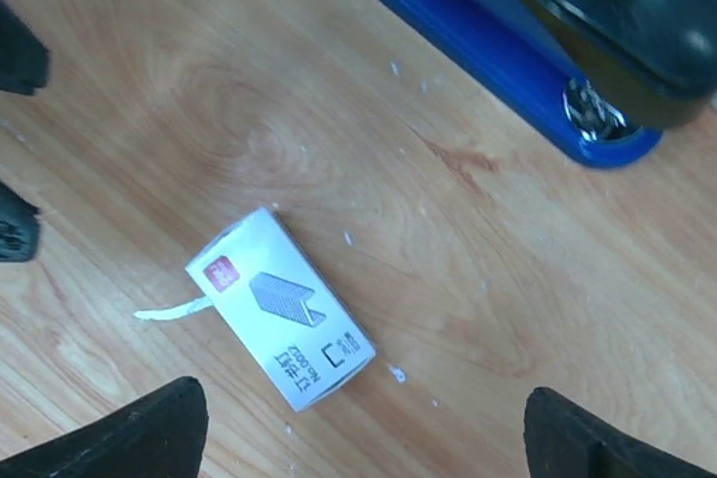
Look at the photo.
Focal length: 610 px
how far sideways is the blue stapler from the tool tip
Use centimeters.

Probably 5.6 cm right.

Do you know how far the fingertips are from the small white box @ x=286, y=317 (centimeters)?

Approximately 4.2 cm.

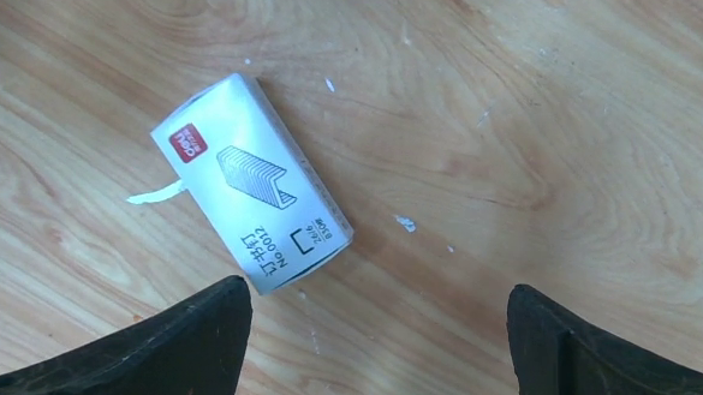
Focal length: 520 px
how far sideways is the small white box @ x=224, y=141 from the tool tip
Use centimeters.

Probably 4.0 cm left.

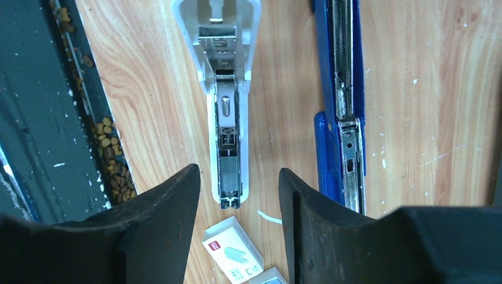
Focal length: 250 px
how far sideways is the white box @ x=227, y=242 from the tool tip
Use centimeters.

Probably 1.1 cm left.

